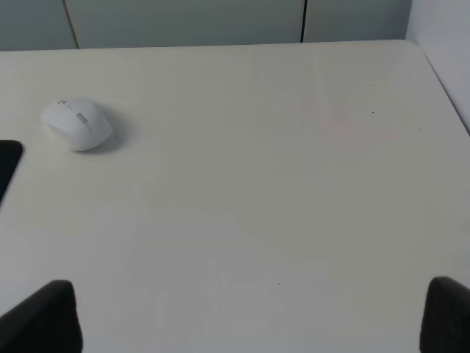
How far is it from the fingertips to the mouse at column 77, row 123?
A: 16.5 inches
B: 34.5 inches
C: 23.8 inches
A
